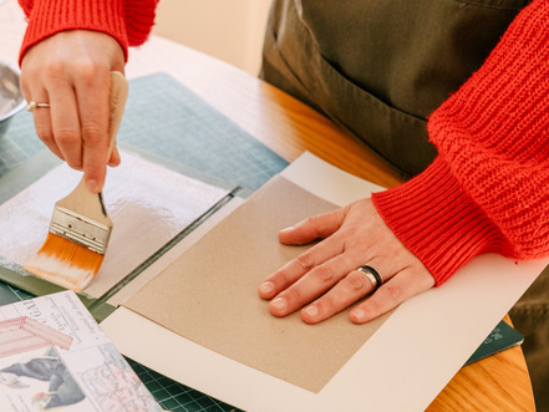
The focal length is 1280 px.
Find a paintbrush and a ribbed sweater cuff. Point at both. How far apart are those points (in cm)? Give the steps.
Paintbrush: at (80, 220), depth ≈ 105.6 cm
Ribbed sweater cuff: at (437, 220), depth ≈ 108.1 cm
Difference across the image ≈ 30.0 cm
Depth difference = 108.1 - 105.6 = 2.5 cm
Total distance = √(difference across the image² + depth difference²) = √(30.0² + 2.5²) = 30.1 cm
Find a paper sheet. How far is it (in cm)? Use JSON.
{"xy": [127, 204], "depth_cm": 114.5}
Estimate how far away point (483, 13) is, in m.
1.137
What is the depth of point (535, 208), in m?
1.032
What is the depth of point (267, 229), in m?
1.110
